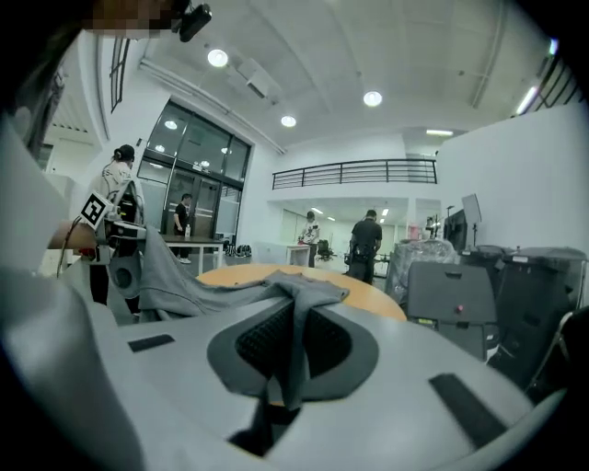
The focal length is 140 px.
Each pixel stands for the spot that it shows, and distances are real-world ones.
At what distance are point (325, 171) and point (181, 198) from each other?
15.899ft

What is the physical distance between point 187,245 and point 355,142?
18.585 feet

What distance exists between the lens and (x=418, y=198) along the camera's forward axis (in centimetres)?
308.8

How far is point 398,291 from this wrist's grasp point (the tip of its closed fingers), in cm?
131.6

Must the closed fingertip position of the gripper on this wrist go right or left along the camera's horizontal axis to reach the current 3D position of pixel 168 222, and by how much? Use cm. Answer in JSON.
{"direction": "left", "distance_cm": 362.4}

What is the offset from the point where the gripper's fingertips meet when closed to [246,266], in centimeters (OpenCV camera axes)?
(-35.6, 20.7, 84.2)

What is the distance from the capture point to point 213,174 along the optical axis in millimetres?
4093

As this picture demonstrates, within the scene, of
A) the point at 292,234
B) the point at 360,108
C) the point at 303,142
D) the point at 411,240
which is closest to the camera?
the point at 411,240

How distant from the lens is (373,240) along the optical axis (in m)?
1.839

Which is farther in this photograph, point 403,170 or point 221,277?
point 403,170

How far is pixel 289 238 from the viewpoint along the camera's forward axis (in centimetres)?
773.8

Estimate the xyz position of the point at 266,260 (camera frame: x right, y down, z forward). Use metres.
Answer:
(-0.660, 0.669, 2.951)

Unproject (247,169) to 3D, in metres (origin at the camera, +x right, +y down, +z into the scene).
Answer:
(-1.978, -2.417, 5.116)

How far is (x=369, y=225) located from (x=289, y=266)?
4.599ft

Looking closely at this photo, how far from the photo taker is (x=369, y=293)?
66.3 centimetres

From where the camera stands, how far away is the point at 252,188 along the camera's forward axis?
5.239 meters

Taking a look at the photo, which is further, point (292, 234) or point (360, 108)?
point (292, 234)

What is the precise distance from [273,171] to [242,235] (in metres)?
3.232

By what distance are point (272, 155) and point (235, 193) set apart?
2.510 metres

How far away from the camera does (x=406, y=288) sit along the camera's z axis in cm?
92.4

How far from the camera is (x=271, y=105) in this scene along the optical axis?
4.100 m

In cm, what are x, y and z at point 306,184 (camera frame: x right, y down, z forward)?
(36.1, -177.5, 522.0)

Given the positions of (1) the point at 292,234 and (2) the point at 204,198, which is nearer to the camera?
(2) the point at 204,198

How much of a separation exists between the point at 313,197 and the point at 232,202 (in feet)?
10.127

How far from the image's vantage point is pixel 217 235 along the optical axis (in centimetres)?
464.5

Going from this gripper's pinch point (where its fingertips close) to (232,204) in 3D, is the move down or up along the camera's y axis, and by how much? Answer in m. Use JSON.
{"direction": "up", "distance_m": 1.039}

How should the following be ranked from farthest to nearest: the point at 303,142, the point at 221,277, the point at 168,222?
the point at 303,142
the point at 168,222
the point at 221,277
